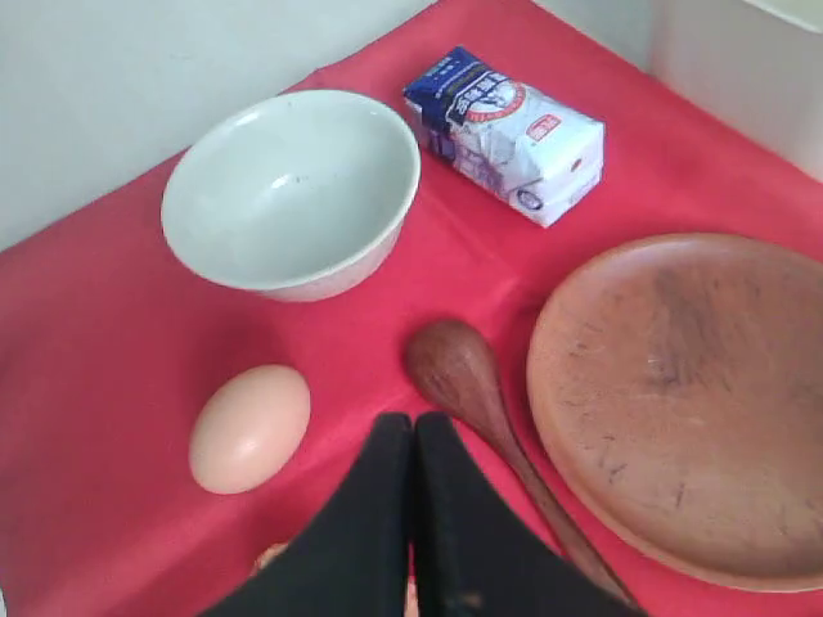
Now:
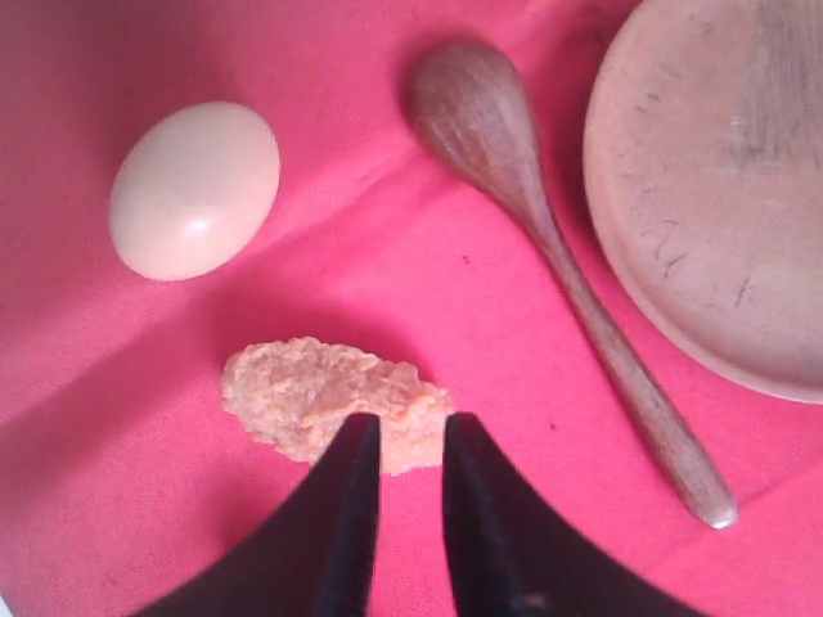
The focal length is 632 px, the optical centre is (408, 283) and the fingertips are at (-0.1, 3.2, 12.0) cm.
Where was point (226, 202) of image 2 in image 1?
[270, 429]
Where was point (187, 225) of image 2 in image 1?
[241, 447]
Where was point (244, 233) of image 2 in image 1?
[281, 454]
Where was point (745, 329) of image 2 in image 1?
[689, 527]
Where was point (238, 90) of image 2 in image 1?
[291, 363]
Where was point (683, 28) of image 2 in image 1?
[599, 299]
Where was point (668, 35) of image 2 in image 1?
[588, 304]
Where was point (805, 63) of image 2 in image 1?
[700, 317]
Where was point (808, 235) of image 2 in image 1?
[731, 446]
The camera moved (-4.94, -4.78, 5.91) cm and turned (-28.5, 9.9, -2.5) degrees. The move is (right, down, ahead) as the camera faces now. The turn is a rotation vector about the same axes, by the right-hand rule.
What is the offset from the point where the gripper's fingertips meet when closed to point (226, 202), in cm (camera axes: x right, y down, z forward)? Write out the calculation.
In image 1: (270, 429)
Lens distortion: small
Corrected for the turn = (270, 429) rotated by (28.5, -9.9, 2.5) degrees = (145, 97)
Disparity in y = 97 - 202 = -105 px
Pixels from centre = 97 - 283 = -186 px
Depth = (focal length * move down - pixels from centre * move ahead) / disparity = (632 * (-4.78) - (-186) * 5.91) / (-105) = (-3020.96 - (-1099.26)) / (-105) = -1921.7 / (-105) = 18.3 cm
Right of the camera = (x - centre x) * depth / focal length = (226 - 408) * 18.3 / 632 = -5.3 cm
Down from the camera = (y - centre y) * depth / focal length = (202 - 283) * 18.3 / 632 = -2.3 cm
Offset = (right, down, depth) - fingertips = (-5.3, -2.3, 18.3) - (-0.1, 3.2, 12.0) = (-5.2, -5.5, 6.3) cm
Between the fingers? no
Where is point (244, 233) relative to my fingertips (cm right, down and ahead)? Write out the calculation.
In image 1: (281, 454)
Lens distortion: small
Corrected for the turn = (281, 454) rotated by (28.5, -9.9, 2.5) degrees = (160, 124)
Disparity in y = 124 - 233 = -109 px
Pixels from centre = 124 - 283 = -159 px
Depth = (focal length * move down - pixels from centre * move ahead) / disparity = (632 * (-4.78) - (-159) * 5.91) / (-109) = (-3020.96 - (-939.69)) / (-109) = -2081.27 / (-109) = 19.1 cm
Right of the camera = (x - centre x) * depth / focal length = (244 - 408) * 19.1 / 632 = -5.0 cm
Down from the camera = (y - centre y) * depth / focal length = (233 - 283) * 19.1 / 632 = -1.5 cm
Offset = (right, down, depth) - fingertips = (-5.0, -1.5, 19.1) - (-0.1, 3.2, 12.0) = (-4.9, -4.7, 7.1) cm
Between the fingers? no
